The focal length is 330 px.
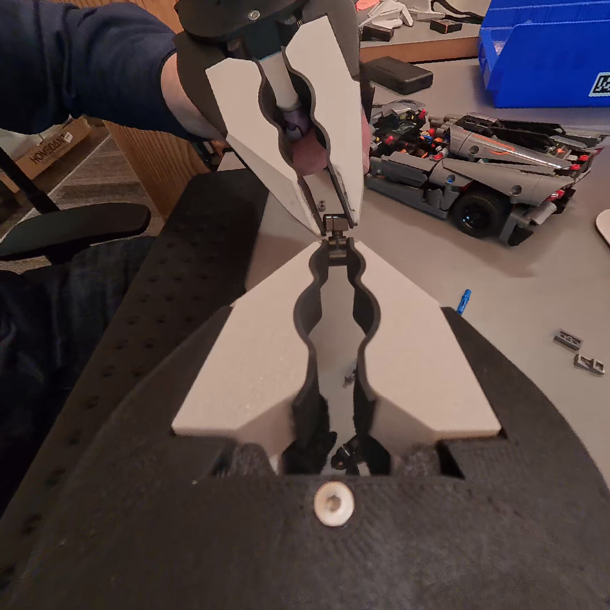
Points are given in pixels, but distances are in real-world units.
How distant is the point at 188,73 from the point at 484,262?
25.7 cm

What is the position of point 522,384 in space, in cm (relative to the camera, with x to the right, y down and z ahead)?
(4.8, 1.7, 7.0)

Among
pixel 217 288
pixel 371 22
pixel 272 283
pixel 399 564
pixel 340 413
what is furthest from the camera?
pixel 371 22

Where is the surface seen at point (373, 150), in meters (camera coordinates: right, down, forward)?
(0.075, -0.167, 0.335)

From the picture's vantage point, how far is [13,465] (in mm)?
300

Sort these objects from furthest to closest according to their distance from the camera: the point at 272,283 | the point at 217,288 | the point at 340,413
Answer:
the point at 217,288 > the point at 340,413 > the point at 272,283

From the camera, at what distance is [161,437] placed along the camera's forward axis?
0.222ft

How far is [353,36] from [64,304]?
1.417 feet

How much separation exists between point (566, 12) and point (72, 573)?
2.556ft

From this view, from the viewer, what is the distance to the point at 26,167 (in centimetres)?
184.1

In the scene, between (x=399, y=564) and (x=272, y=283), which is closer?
(x=399, y=564)

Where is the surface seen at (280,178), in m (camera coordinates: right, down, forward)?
(-0.010, -0.056, 0.142)

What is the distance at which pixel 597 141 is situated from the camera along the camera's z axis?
0.243m

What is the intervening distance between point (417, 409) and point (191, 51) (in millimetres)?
195

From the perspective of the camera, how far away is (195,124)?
0.303 meters

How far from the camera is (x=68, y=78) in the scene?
0.340m

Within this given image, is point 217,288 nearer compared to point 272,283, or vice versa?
point 272,283

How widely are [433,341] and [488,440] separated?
26 mm

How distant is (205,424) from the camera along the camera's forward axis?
0.226 feet

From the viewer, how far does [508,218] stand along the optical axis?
0.851ft

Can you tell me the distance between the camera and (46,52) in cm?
32.1

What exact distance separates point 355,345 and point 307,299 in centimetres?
16.1
